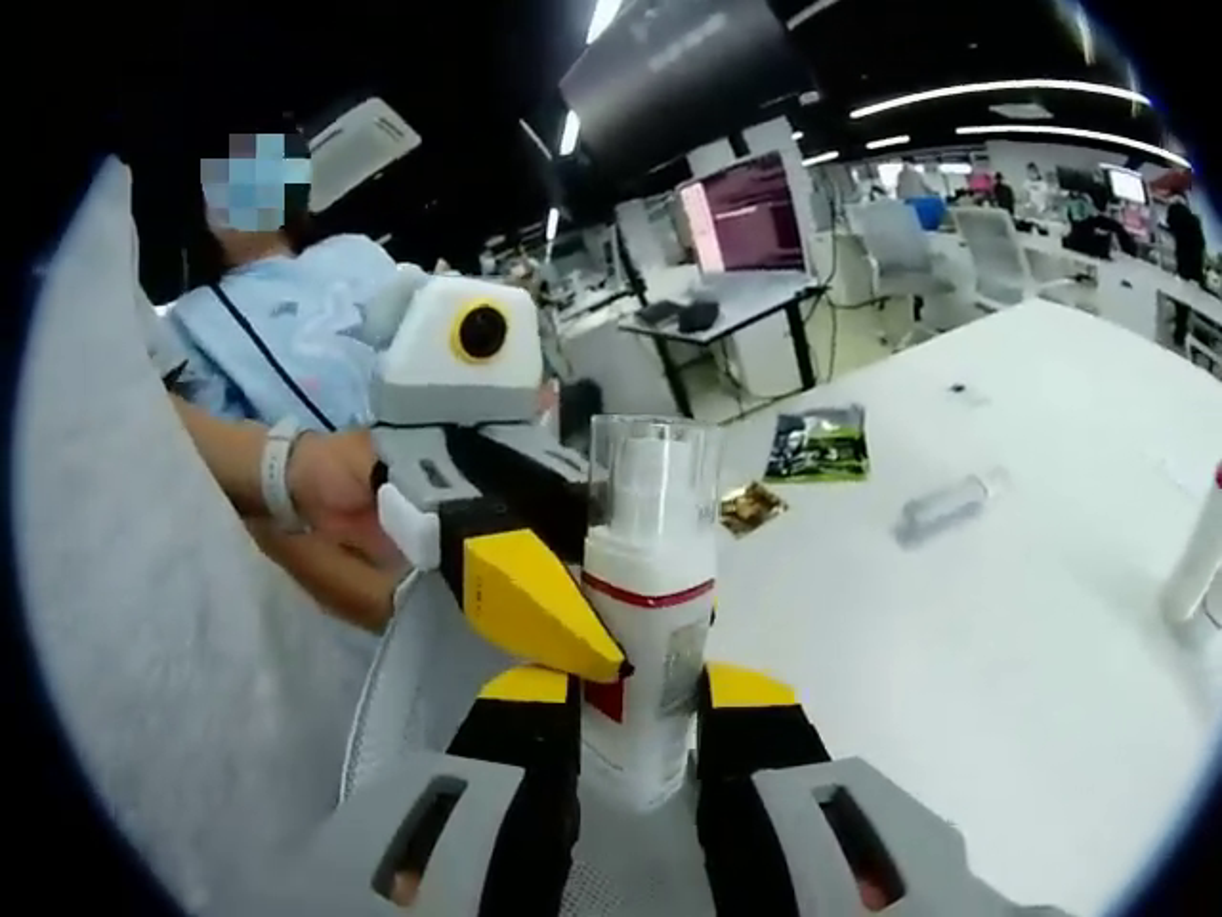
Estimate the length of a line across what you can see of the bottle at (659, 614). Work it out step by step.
Real span ≈ 2.7 cm
Edge pixels: (597, 613), (711, 616)
Apparent span = √((711 - 597)² + (616 - 613)²) = 114 px
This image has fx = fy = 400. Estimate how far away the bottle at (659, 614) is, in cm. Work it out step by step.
Depth = focal length × real span / apparent span = 400 × 2.7 / 114 = 9.5 cm
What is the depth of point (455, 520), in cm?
10.2
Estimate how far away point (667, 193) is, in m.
4.15
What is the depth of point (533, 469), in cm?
15.3
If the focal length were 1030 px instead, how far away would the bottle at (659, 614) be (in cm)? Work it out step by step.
Depth = focal length × real span / apparent span = 1030 × 2.7 / 114 = 24.4 cm
